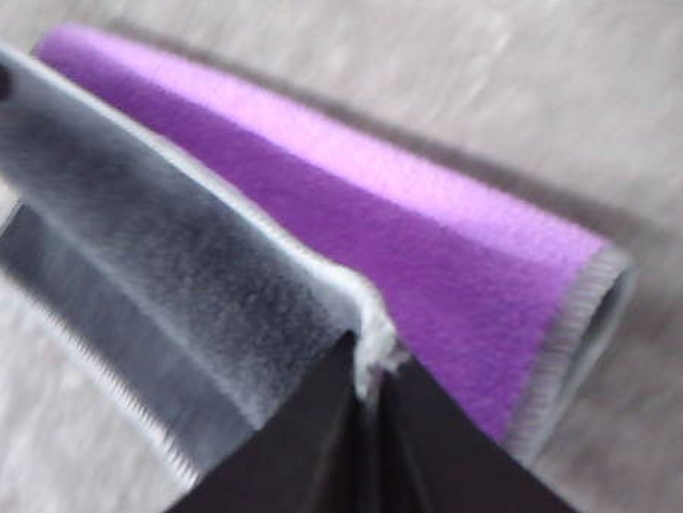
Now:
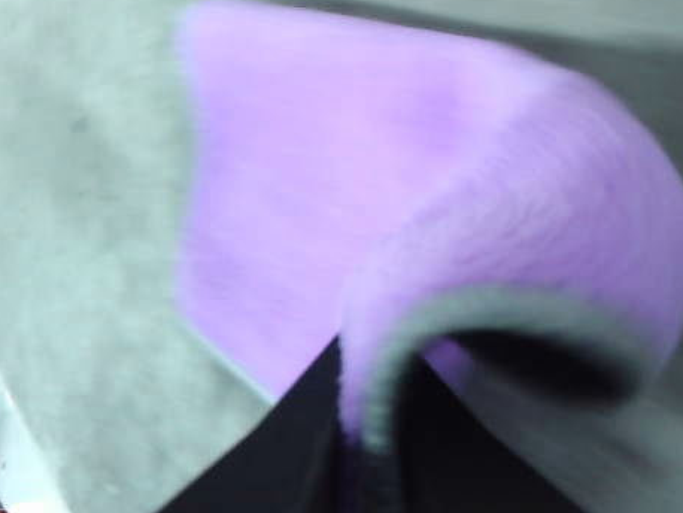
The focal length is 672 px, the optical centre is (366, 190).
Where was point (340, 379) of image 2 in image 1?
on the gripper
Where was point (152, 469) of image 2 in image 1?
out of view
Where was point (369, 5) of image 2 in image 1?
[213, 60]
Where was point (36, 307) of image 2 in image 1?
out of view
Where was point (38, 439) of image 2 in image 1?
out of view
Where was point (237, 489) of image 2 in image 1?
on the gripper
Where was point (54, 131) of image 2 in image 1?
out of view
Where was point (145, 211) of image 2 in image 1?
out of view
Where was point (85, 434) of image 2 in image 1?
out of view
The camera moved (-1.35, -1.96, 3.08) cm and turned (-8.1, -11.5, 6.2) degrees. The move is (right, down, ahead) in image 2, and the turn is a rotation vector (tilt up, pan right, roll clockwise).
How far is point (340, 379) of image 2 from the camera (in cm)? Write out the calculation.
In image 1: it moves with the camera, so can't triangulate
Depth by eye ≈ 10.3 cm
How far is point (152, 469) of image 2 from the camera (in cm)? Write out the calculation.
In image 1: out of view, so can't triangulate
Depth by eye ≈ 28.9 cm
